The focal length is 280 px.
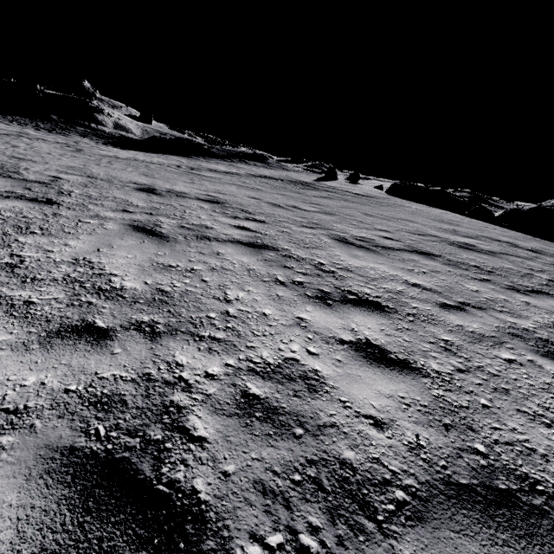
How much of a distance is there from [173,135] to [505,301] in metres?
66.6

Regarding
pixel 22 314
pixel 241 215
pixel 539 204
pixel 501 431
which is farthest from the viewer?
pixel 539 204

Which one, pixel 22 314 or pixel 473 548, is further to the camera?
pixel 22 314

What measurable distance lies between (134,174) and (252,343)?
11.3 m

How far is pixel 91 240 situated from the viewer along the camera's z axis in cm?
371

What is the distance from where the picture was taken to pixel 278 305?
9.54 ft

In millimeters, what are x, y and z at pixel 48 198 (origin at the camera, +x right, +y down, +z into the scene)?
(-4381, -1499, 5301)

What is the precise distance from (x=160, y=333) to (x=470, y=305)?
4.05 m

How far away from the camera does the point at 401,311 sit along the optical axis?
10.9ft

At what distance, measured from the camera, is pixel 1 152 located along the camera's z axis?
1003cm

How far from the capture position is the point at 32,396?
1.49 metres

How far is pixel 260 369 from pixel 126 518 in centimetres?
106

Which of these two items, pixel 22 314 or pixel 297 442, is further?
pixel 22 314

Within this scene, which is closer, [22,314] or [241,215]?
[22,314]

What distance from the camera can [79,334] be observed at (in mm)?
1989

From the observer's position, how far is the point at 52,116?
39469 mm

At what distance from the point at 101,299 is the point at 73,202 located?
416cm

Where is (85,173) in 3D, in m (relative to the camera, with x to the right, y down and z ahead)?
(-6.22, -3.36, 8.99)

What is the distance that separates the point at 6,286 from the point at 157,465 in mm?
2228

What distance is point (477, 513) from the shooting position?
1.32 metres

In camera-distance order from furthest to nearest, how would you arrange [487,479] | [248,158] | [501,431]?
[248,158] > [501,431] > [487,479]

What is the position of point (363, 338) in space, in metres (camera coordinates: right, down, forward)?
(0.81, 0.58, 2.60)

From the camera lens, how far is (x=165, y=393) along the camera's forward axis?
5.41 ft
